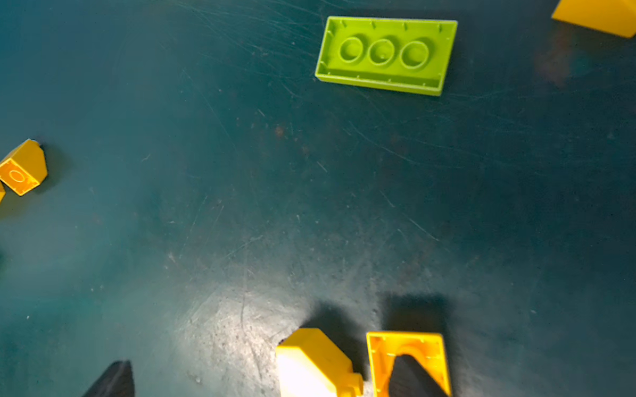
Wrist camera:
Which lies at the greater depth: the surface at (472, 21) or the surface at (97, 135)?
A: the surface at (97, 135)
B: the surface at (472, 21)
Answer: A
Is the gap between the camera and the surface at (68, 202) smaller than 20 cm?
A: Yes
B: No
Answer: B
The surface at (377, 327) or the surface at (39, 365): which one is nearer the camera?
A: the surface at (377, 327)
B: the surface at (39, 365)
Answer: A
